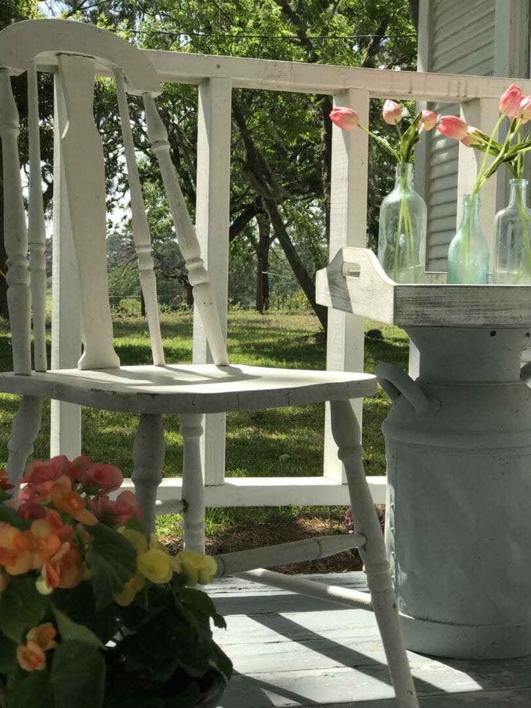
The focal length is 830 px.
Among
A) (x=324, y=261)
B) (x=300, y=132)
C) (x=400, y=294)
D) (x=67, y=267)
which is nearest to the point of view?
(x=400, y=294)

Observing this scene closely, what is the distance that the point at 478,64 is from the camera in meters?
4.38

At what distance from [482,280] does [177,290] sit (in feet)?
51.1

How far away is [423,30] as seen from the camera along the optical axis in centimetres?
508

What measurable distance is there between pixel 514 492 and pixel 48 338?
8048 mm

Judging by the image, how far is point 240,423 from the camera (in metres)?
5.73

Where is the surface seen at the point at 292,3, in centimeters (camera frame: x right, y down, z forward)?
(42, -557, 1312)

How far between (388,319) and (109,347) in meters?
0.51

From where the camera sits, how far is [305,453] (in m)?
4.93

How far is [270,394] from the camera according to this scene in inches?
41.8

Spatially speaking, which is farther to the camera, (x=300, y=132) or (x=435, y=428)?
(x=300, y=132)

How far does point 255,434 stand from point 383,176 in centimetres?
901

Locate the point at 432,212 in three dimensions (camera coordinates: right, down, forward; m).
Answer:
(0.96, -0.81, 4.73)

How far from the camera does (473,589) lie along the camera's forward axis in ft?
4.47

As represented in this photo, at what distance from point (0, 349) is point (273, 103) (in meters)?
5.77

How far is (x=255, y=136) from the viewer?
11.9 metres

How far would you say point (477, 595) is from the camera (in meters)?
1.36

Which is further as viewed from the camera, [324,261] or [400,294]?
[324,261]

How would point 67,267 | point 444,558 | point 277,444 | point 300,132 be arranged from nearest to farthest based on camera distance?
point 444,558
point 67,267
point 277,444
point 300,132

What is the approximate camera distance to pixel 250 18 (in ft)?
34.8

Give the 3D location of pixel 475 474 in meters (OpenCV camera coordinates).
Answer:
(0.34, 0.20, 1.35)

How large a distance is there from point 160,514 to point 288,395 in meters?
0.35

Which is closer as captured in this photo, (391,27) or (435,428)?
(435,428)
